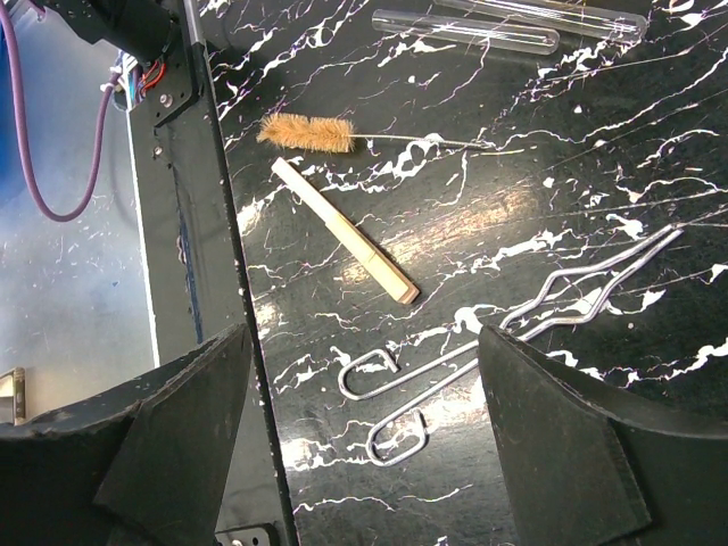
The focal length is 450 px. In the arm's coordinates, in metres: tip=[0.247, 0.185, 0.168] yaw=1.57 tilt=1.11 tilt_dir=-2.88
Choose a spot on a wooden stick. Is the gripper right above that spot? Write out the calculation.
Wooden stick: pixel (367, 255)
Spot straight below the gripper: (482, 345)
Offset right in the image ≈ -0.075 m
Offset up in the image ≈ 0.065 m
Image right, in the arm's axes = (cos(yaw), sin(yaw)) = (cos(1.57), sin(1.57)) = (0.001, 1.000)
Image up, in the arm's axes = (-sin(yaw), cos(yaw)) = (-1.000, 0.001)
Move = offset right × image right + offset up × image up = -0.075 × (0.001, 1.000) + 0.065 × (-1.000, 0.001) = (-0.065, -0.075) m
Target = tip + move = (0.247, 0.185) + (-0.065, -0.075) = (0.182, 0.110) m
Length of the move = √((-0.065)² + (-0.075)²) = 0.099 m
Lined up (within 0.02 m)? 0.099 ≥ 0.02, so no
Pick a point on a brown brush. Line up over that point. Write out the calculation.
Brown brush: pixel (284, 130)
Spot straight below the gripper: (482, 345)
Offset right in the image ≈ -0.149 m
Offset up in the image ≈ 0.180 m
Image right, in the arm's axes = (cos(yaw), sin(yaw)) = (cos(1.57), sin(1.57)) = (0.001, 1.000)
Image up, in the arm's axes = (-sin(yaw), cos(yaw)) = (-1.000, 0.001)
Move = offset right × image right + offset up × image up = -0.149 × (0.001, 1.000) + 0.180 × (-1.000, 0.001) = (-0.180, -0.149) m
Target = tip + move = (0.247, 0.185) + (-0.180, -0.149) = (0.067, 0.036) m
Length of the move = √((-0.180)² + (-0.149)²) = 0.234 m
Lined up already (within 0.02 m)? 0.234 ≥ 0.02, so no
